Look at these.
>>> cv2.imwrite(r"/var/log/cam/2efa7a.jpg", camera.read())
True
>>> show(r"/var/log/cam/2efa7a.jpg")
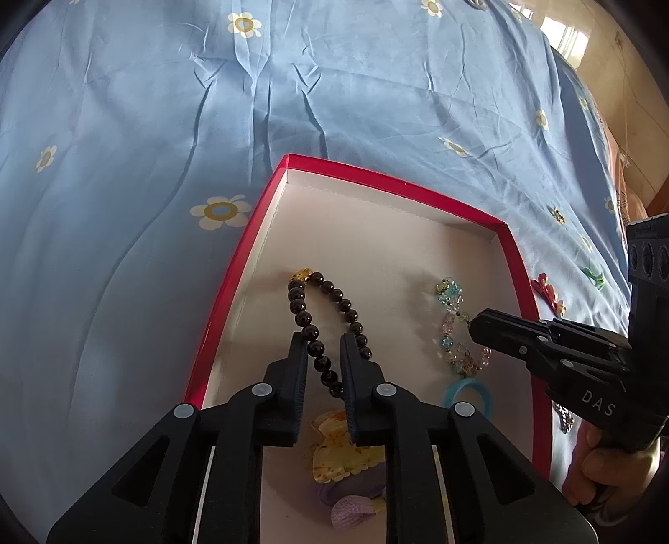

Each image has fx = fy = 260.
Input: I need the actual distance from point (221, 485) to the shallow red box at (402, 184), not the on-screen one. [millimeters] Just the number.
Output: 211
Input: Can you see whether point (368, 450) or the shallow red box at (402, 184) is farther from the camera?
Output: shallow red box at (402, 184)
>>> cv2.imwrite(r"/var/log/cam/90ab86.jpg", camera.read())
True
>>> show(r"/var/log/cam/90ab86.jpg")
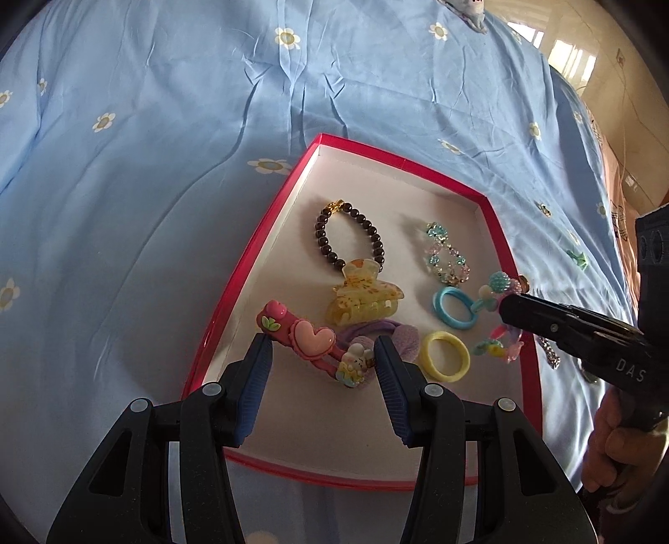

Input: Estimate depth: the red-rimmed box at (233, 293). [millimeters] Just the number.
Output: 128
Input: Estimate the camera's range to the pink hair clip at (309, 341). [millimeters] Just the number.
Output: 113
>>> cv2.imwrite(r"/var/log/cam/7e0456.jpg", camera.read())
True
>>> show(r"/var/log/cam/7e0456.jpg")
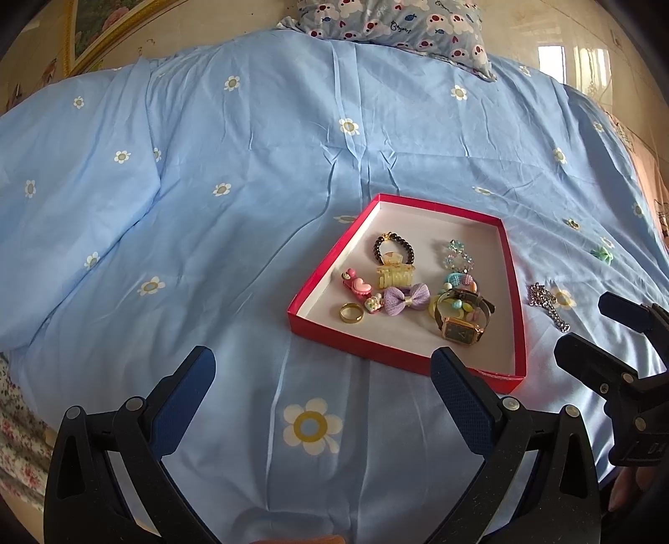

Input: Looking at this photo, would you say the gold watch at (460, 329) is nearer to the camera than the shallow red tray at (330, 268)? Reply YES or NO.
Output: YES
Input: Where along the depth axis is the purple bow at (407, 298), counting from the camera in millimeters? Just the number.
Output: 241
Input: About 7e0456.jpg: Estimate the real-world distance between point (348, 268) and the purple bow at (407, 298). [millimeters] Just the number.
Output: 87
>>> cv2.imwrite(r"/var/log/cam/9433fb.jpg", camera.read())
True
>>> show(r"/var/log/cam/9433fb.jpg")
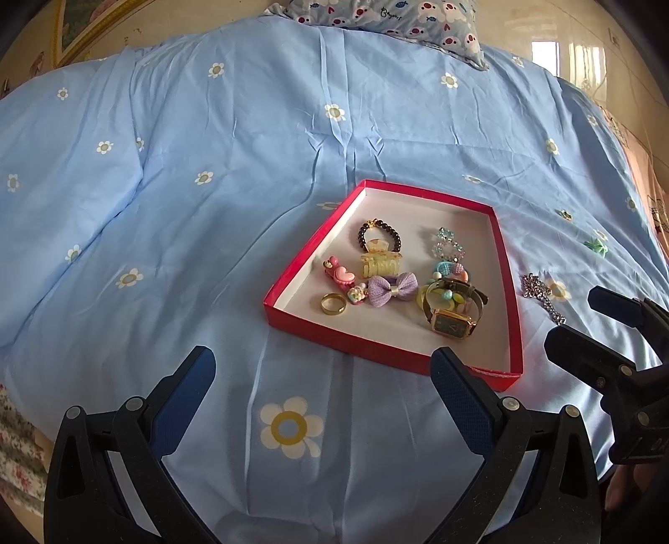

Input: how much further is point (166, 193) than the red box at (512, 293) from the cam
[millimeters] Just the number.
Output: 303
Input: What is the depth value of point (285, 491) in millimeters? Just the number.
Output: 122
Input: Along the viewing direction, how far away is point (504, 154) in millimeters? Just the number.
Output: 452
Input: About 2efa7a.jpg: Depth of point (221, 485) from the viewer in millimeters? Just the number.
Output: 39
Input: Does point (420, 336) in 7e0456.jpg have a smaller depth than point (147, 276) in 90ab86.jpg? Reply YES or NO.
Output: NO
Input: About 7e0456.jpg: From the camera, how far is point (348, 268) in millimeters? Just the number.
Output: 303
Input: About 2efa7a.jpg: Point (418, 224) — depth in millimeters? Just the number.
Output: 202
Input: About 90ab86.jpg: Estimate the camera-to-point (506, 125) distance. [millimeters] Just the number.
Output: 395
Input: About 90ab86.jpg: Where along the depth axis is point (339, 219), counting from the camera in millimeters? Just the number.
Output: 209
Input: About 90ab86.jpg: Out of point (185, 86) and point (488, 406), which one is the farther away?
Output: point (185, 86)
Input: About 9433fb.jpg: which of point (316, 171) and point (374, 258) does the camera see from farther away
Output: point (316, 171)
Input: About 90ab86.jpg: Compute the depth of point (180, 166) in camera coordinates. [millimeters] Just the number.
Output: 222
